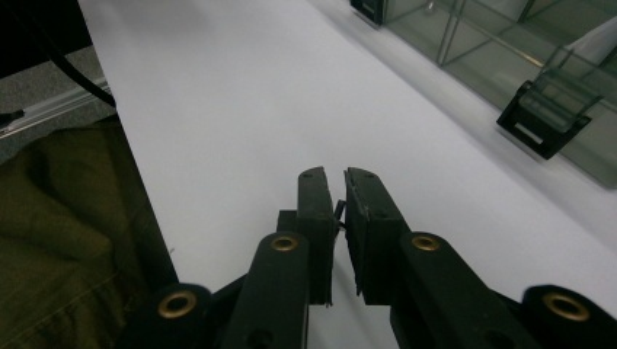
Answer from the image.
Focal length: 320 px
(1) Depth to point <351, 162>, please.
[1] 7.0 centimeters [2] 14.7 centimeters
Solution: [2]
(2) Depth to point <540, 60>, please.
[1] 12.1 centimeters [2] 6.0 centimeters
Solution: [1]
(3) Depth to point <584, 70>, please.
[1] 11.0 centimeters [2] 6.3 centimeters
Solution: [1]
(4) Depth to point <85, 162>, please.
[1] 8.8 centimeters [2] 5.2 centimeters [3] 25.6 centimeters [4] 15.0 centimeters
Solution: [3]
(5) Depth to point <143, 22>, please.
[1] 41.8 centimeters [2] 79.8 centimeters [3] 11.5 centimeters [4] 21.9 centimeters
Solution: [4]
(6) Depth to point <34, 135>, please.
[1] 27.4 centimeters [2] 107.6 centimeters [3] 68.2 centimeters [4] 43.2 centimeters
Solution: [2]
